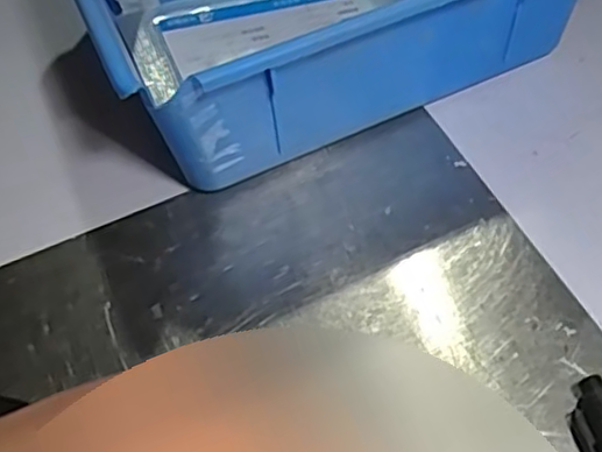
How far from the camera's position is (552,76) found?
27.2 cm

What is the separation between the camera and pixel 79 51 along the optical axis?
0.304m

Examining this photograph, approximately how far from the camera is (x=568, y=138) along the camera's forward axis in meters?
0.256

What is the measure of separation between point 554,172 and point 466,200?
35 mm

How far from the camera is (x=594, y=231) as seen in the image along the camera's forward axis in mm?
233

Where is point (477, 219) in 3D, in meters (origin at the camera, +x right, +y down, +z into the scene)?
(0.059, -0.002, 0.240)

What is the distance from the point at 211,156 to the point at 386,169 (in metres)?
0.062

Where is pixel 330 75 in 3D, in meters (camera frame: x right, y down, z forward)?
(0.009, -0.048, 0.229)

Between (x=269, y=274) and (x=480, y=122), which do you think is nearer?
(x=269, y=274)

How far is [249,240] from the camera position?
0.245m

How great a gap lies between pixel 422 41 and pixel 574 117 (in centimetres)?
7.0

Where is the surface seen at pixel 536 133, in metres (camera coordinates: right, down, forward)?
(0.086, -0.034, 0.258)

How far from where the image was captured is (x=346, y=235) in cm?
24.1

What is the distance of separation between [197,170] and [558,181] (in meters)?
0.124

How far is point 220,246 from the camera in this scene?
0.245 meters

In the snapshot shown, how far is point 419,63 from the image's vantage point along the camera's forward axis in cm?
24.4

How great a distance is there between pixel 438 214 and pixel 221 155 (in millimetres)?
75

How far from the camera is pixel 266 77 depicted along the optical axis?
213 mm

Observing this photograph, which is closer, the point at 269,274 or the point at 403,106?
the point at 269,274
